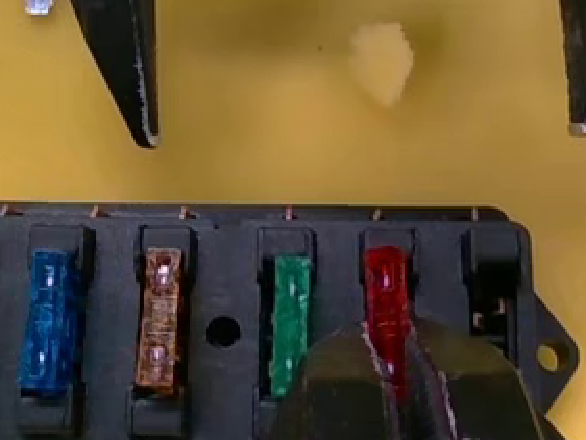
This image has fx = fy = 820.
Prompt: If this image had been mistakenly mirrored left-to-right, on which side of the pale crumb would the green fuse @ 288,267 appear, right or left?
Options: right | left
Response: right

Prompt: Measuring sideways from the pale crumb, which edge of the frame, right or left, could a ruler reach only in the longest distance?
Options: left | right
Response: left

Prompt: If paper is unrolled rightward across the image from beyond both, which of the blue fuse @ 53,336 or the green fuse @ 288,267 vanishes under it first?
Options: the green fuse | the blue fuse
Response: the blue fuse

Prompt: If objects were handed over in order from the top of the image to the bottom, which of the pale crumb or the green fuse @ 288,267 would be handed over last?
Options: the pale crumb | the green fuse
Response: the green fuse

